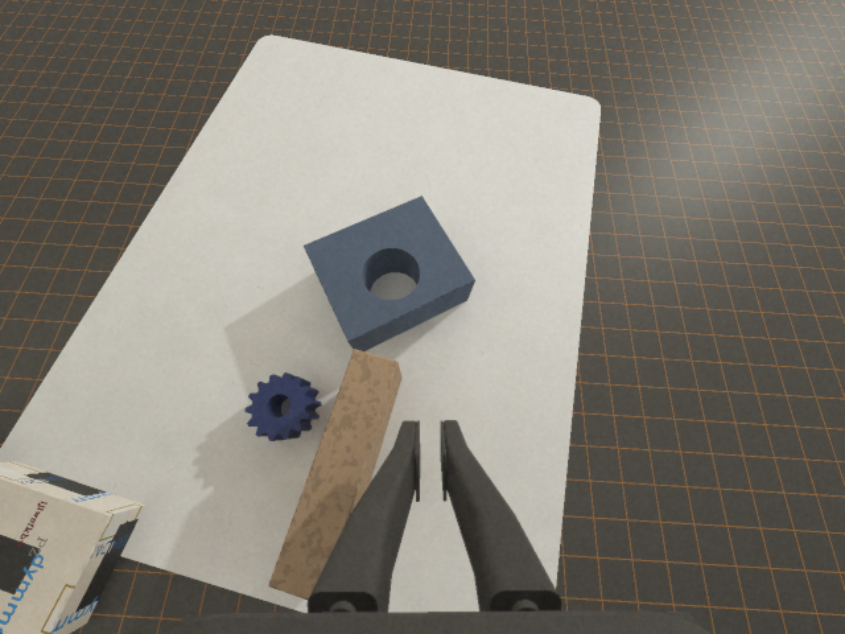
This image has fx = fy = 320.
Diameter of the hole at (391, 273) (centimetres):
3.7
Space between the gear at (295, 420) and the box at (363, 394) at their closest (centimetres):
2.1
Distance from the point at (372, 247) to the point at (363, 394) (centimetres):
9.9
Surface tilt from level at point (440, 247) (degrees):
0
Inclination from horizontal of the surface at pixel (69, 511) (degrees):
0
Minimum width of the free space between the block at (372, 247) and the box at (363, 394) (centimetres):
1.2
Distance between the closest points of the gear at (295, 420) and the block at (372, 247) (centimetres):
3.5
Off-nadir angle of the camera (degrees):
19
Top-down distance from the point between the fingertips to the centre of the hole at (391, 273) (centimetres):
10.2
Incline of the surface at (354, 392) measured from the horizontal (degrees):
0
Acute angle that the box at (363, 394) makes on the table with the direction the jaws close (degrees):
73
